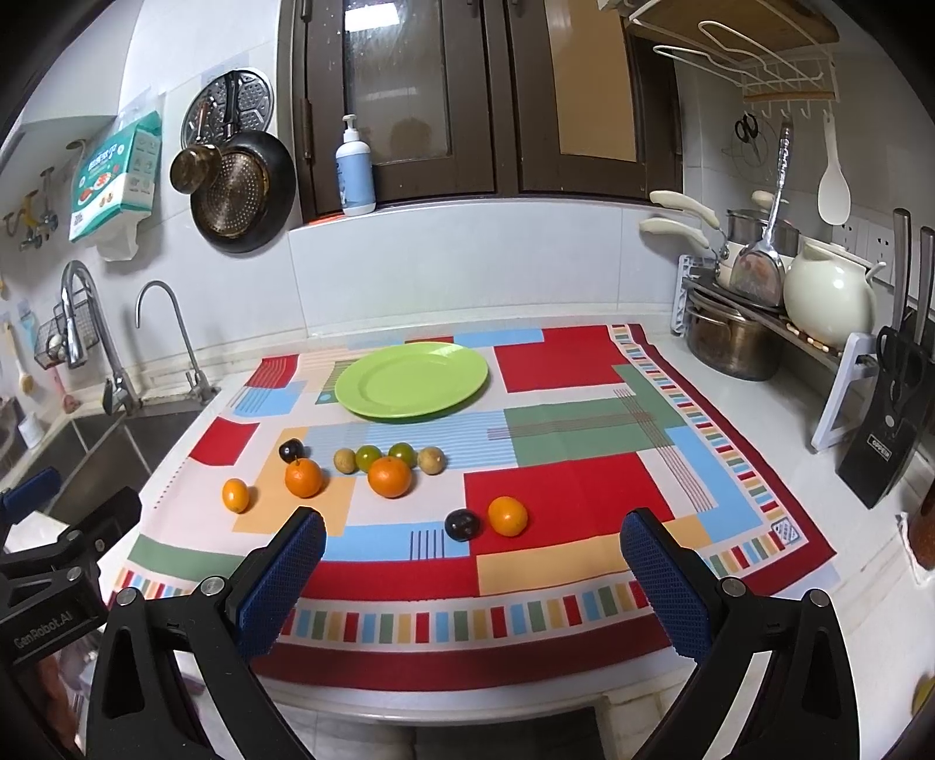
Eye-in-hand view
Of the small orange near (387,476) and the soap bottle, the one with the larger depth is the soap bottle.
The real-world width of the small orange near (387,476) is close to 4.1cm.
The green plate sits 52.3cm from the camera.
